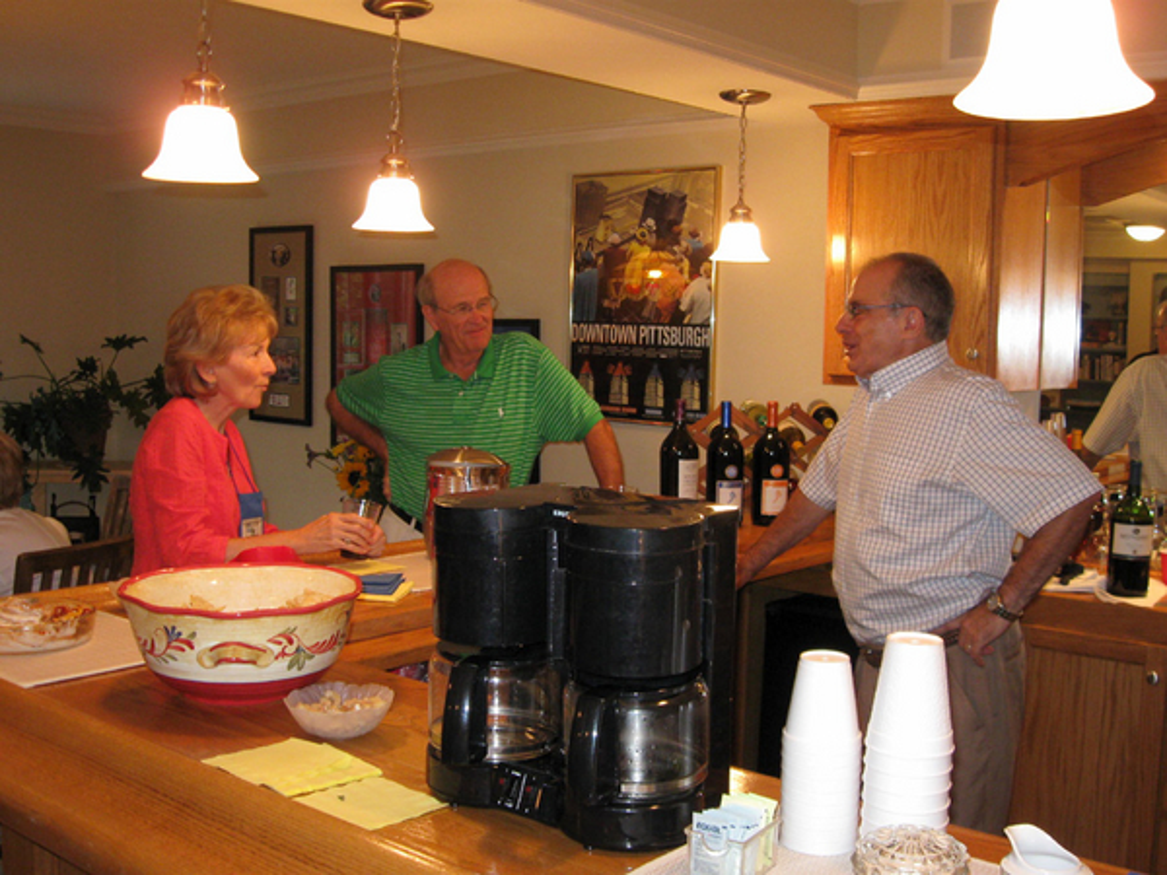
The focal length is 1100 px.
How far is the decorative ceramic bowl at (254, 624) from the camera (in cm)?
159.6
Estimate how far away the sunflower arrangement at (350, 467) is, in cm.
367.6
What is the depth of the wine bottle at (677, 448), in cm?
367.0
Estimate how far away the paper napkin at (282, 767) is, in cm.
142.5
